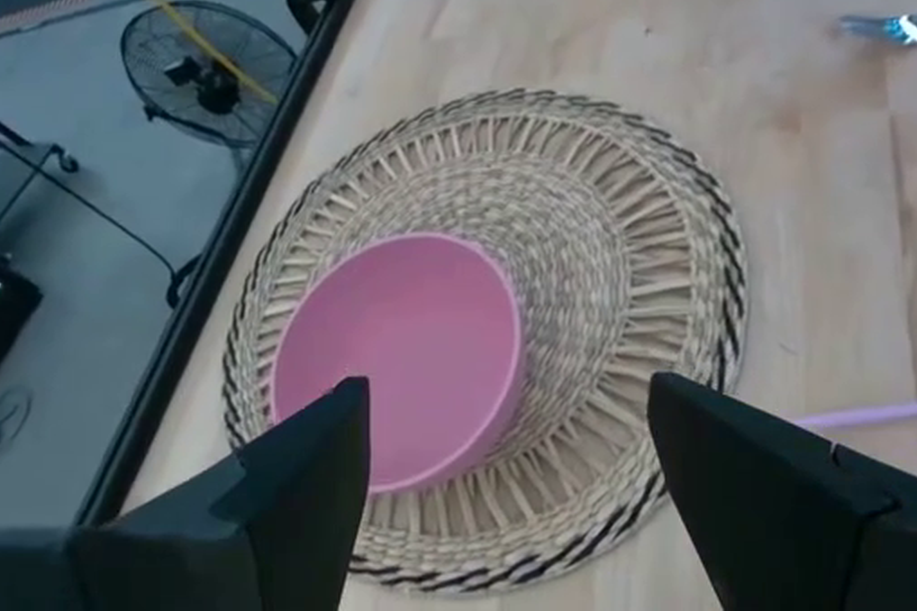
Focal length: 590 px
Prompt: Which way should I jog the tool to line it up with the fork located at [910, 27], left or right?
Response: Right

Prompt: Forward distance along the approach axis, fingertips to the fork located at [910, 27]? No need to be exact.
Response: About 12 in

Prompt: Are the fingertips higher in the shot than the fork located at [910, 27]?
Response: No

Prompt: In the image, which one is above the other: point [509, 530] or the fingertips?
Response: The fingertips

